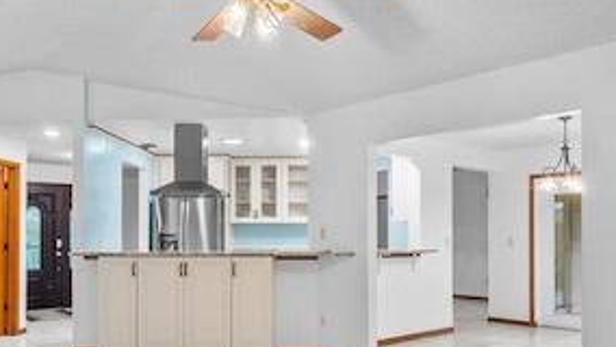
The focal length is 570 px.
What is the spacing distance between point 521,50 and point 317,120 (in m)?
2.16

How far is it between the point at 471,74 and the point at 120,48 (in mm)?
2584

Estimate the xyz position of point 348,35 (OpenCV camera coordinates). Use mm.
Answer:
(262, -894, 3898)

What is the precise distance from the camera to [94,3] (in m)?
3.63

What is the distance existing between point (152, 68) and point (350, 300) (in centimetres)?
254

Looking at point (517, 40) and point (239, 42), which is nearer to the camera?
point (517, 40)

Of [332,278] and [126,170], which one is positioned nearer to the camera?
[332,278]

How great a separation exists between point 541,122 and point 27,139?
5.33 m

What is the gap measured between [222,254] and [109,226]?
165 centimetres

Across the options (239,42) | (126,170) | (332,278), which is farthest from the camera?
(126,170)

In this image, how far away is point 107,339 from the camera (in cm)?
487

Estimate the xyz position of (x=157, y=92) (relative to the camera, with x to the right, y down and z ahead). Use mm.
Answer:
(-1398, -729, 5365)

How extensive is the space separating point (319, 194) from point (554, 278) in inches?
140

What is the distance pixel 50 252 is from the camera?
321 inches

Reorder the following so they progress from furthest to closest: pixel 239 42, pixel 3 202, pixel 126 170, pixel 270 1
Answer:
1. pixel 126 170
2. pixel 3 202
3. pixel 239 42
4. pixel 270 1

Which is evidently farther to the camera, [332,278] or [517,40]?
[332,278]

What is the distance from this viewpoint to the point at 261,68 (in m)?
4.57

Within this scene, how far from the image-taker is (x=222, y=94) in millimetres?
5209

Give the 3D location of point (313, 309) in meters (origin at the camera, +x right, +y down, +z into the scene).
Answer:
(0.05, 1.26, 5.13)

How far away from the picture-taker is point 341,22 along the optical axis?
147 inches

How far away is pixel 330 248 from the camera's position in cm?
518

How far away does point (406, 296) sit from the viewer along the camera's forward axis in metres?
6.02

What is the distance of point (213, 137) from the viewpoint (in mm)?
6703
